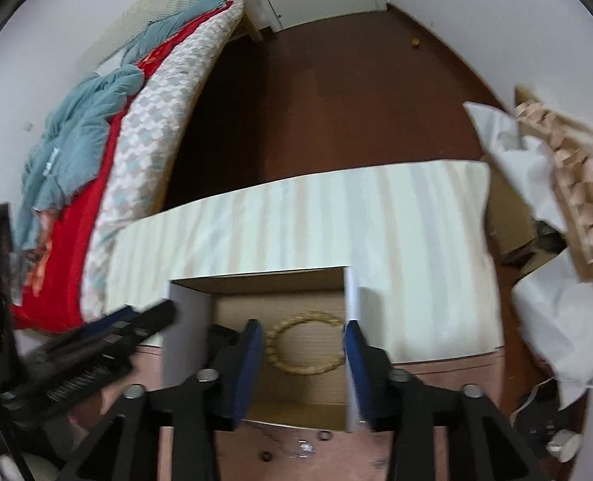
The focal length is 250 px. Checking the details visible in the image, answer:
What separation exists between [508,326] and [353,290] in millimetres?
647

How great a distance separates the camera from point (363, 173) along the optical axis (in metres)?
0.283

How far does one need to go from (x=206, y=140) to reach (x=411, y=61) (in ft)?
3.708

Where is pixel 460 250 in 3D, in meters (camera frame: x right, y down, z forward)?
(0.163, 0.007, 0.216)

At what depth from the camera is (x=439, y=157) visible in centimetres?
74.4

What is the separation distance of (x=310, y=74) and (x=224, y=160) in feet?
2.134

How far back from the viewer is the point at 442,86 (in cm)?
85.0

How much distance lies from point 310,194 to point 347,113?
81.8cm

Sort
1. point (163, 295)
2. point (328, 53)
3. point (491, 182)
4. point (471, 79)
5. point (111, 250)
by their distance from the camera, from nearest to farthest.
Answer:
point (163, 295)
point (111, 250)
point (491, 182)
point (471, 79)
point (328, 53)

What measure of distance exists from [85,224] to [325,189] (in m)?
0.492

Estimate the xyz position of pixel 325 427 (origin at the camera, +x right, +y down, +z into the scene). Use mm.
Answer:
(20, 129, 140)

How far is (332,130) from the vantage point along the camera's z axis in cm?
92.1

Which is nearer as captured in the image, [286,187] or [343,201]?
[343,201]

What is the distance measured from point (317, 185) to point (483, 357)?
261 millimetres

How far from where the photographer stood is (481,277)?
0.199 metres

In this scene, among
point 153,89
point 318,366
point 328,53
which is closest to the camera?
point 318,366

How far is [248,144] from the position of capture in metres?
1.045

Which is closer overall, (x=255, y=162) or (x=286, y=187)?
(x=286, y=187)

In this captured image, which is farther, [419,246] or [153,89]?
[153,89]

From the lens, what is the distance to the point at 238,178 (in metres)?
0.982

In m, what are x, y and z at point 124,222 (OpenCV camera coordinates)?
(-0.346, -0.044, 0.428)

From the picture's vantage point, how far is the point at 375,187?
27.1cm

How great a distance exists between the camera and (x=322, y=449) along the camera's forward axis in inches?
7.32
